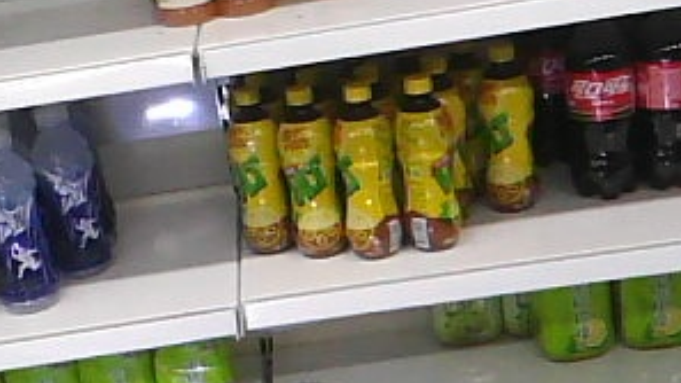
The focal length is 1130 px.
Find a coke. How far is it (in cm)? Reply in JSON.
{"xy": [597, 63], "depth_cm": 130.9}
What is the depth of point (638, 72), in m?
1.321
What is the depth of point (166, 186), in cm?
159.6
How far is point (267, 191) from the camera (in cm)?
134.2
